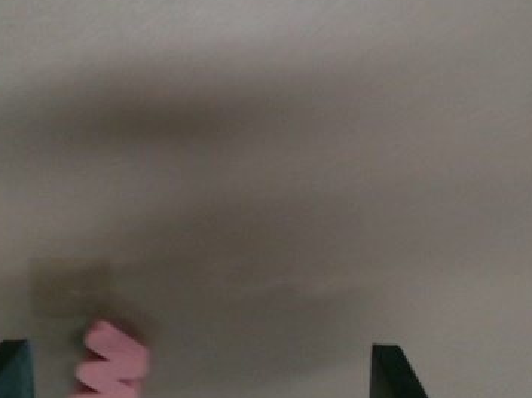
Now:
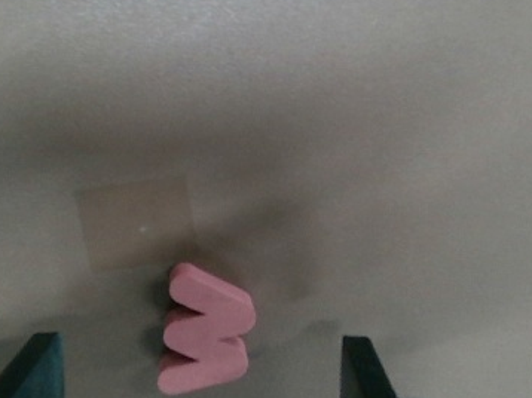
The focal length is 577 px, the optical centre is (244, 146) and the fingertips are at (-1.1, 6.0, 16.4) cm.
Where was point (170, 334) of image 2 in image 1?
[82, 372]
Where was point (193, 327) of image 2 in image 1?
[100, 368]
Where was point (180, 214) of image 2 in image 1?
[102, 284]
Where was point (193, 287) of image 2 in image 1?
[104, 340]
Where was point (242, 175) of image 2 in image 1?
[151, 263]
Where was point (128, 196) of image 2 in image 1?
[66, 267]
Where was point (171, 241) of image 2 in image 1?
[93, 302]
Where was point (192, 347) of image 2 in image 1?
[97, 382]
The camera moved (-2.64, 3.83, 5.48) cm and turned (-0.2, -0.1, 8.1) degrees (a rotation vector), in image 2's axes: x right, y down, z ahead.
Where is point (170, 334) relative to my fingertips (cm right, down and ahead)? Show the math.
In image 1: (82, 372)
Lens distortion: small
Corrected for the turn = (82, 372) rotated by (0.2, 0.1, -8.1) degrees = (117, 390)
Shift in y = 390 - 334 = 56 px
Pixels from centre = 390 - 146 = 244 px
Depth = (focal length * move down - pixels from centre * move ahead) / shift = (577 * 3.83 - 244 * 5.48) / 56 = (2209.91 - 1337.12) / 56 = 872.79 / 56 = 15.6 cm
Right of the camera = (x - centre x) * depth / focal length = (170 - 244) * 15.6 / 577 = -2.0 cm
Down from the camera = (y - centre y) * depth / focal length = (334 - 146) * 15.6 / 577 = 5.1 cm
From the fingertips = (right, down, depth) - fingertips = (-2.0, 5.1, 15.6) - (-1.1, 6.0, 16.4) = (-0.9, -0.9, -0.8) cm
Would the fingertips close on that exact spot? yes
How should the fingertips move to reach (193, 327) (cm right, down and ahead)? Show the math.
In image 1: (100, 368)
Lens distortion: small
Corrected for the turn = (100, 368) rotated by (0.2, 0.1, -8.1) degrees = (134, 384)
Shift in x = 134 - 193 = -59 px
Pixels from centre = 134 - 244 = -110 px
Depth = (focal length * move right - pixels from centre * move ahead) / shift = (577 * (-2.64) - (-110) * 5.48) / (-59) = (-1523.28 - (-602.8)) / (-59) = -920.48 / (-59) = 15.6 cm
Right of the camera = (x - centre x) * depth / focal length = (193 - 244) * 15.6 / 577 = -1.4 cm
Down from the camera = (y - centre y) * depth / focal length = (327 - 146) * 15.6 / 577 = 4.9 cm
From the fingertips = (right, down, depth) - fingertips = (-1.4, 4.9, 15.6) - (-1.1, 6.0, 16.4) = (-0.3, -1.1, -0.8) cm
Would the fingertips close on that exact spot? maybe
